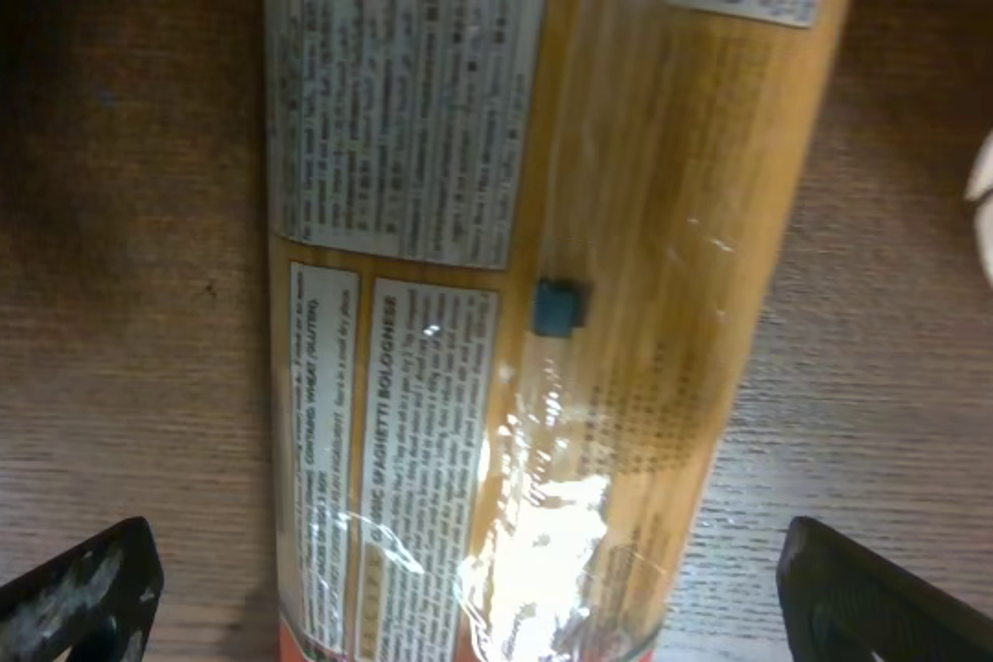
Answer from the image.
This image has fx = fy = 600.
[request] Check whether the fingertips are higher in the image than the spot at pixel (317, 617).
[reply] yes
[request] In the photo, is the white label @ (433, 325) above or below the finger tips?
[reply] above
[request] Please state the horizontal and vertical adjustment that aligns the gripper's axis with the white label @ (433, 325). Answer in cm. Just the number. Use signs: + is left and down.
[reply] 0.6, -3.4
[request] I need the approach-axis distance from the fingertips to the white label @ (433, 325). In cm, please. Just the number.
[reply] 1.1
